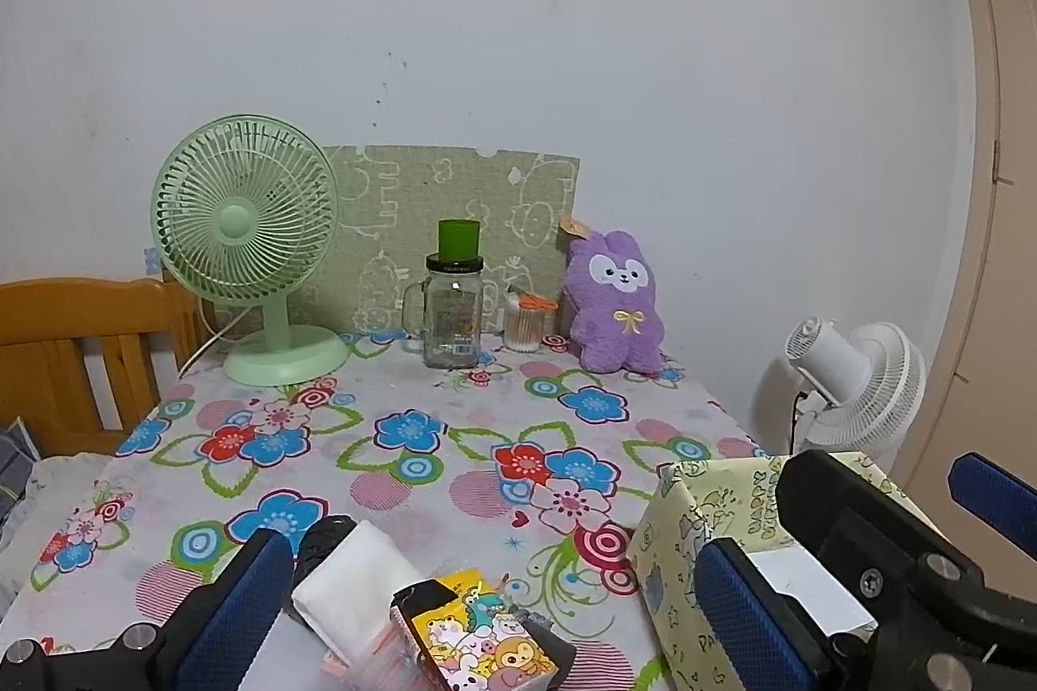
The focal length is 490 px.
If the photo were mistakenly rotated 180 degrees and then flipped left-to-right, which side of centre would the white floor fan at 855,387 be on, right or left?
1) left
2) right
2
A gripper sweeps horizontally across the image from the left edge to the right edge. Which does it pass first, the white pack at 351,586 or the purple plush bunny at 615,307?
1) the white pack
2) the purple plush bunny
1
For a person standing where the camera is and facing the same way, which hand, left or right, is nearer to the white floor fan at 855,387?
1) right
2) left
1
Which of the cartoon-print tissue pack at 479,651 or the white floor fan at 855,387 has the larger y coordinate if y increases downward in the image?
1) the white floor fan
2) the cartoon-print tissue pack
2
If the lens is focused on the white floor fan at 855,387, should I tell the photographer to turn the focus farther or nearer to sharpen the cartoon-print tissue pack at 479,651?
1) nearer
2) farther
1
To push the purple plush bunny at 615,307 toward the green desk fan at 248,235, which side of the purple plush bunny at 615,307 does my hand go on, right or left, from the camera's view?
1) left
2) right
2
